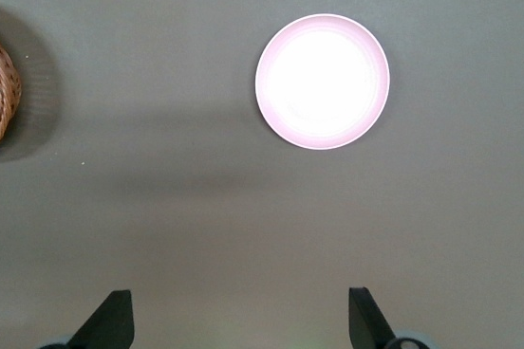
Compared with the fingertips, the pink plate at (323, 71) sits off to the side by 102 millimeters right.
The picture puts the pink plate at a depth of 554 millimeters.
From the hand camera's perspective, the pink plate is offset from the gripper centerline by 148 millimeters up.
